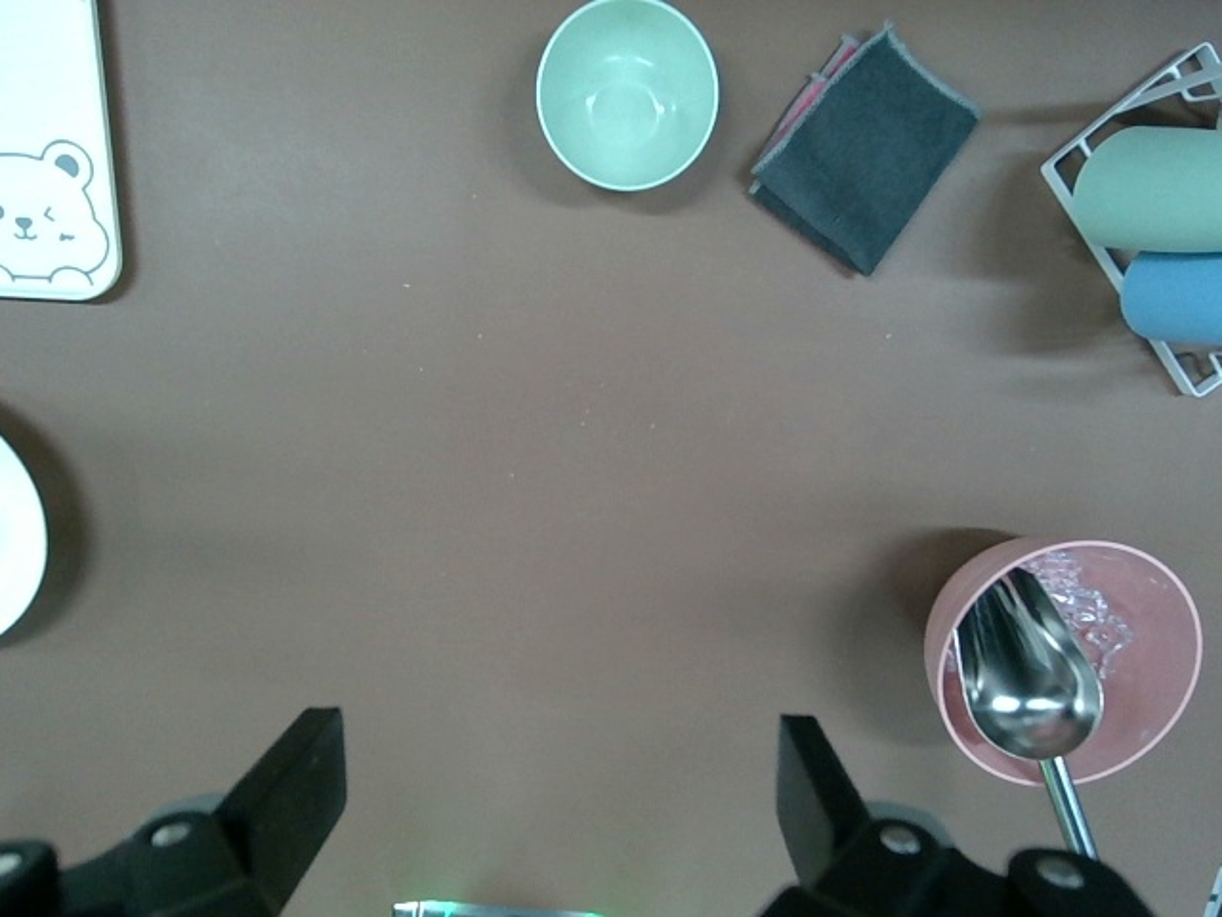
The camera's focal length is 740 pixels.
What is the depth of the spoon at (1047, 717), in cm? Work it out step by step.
Physical span: about 8.9 cm
Edge pixels: (1000, 748), (1100, 685)
Span in the image = sqrt((1100 - 1000)^2 + (748 - 685)^2) = 118 px
Depth = focal length * physical span / span in the image = 740 * 8.9 / 118 = 55.8 cm
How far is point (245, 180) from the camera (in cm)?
53.8
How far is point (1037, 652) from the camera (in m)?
0.566
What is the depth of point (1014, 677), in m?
0.567
